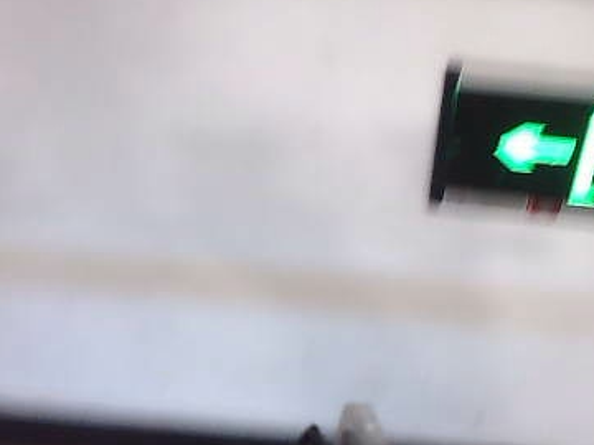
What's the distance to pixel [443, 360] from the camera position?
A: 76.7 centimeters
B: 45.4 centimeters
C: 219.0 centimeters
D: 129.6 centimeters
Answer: A
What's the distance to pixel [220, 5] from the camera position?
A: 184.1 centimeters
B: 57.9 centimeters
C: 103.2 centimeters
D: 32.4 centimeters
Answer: B
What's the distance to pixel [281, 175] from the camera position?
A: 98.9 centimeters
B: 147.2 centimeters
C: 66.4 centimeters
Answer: C
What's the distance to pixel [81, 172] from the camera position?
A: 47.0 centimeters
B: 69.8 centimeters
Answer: B
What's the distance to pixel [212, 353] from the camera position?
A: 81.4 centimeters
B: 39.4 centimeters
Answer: A
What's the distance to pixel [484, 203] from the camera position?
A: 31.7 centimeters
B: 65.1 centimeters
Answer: B
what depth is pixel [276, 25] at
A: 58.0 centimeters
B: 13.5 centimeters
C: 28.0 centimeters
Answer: A
